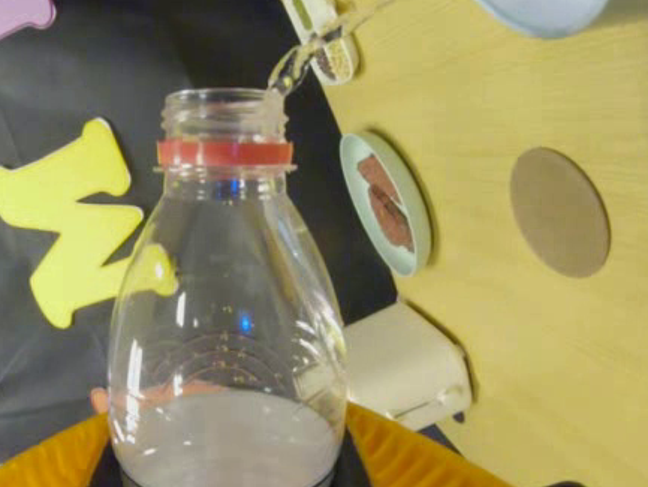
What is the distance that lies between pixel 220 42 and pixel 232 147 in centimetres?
72.9

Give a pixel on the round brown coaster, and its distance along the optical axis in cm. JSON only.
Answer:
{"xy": [560, 212], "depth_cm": 31.2}

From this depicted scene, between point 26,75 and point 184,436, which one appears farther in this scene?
point 26,75

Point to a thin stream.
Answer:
(329, 36)

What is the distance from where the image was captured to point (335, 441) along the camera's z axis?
0.361 ft

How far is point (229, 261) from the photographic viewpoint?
0.095m

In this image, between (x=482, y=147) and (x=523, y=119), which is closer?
(x=523, y=119)

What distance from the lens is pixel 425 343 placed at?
576mm

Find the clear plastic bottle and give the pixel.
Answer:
[226, 358]

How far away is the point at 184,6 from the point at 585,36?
68.6cm

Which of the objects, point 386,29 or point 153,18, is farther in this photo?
point 153,18

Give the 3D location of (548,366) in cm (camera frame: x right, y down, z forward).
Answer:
(21.1, 12.9, 40.6)

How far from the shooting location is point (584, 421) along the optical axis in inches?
14.18

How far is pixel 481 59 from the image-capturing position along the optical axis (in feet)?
1.050

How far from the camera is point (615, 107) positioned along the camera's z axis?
220 millimetres

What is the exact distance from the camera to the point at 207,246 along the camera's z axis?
0.095 meters

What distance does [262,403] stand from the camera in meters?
0.096

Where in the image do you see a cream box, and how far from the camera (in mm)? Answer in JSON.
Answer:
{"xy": [404, 361], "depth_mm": 561}

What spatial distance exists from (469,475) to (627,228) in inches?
8.72

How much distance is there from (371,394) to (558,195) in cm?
35.7

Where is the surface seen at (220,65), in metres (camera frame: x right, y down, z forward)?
(-0.157, -0.328, 0.726)
